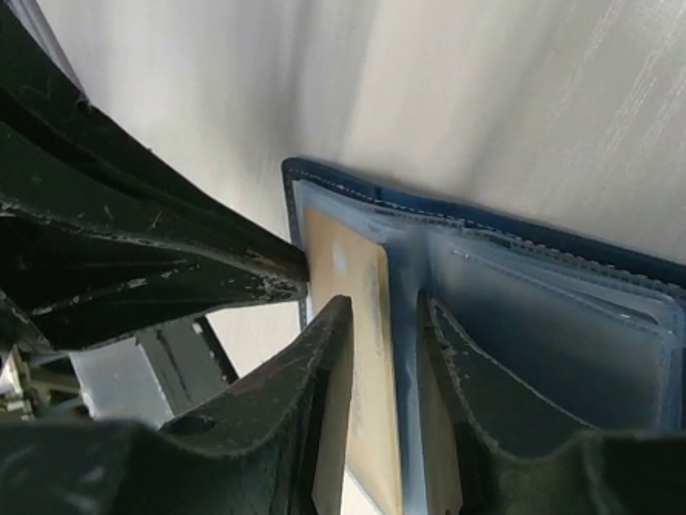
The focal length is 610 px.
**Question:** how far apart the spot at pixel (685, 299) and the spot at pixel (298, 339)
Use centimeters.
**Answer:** Roughly 6.7 centimeters.

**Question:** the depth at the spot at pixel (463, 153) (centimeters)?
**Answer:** Roughly 13.0 centimeters.

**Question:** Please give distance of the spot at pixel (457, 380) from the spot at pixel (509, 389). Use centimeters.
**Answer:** Roughly 0.8 centimeters.

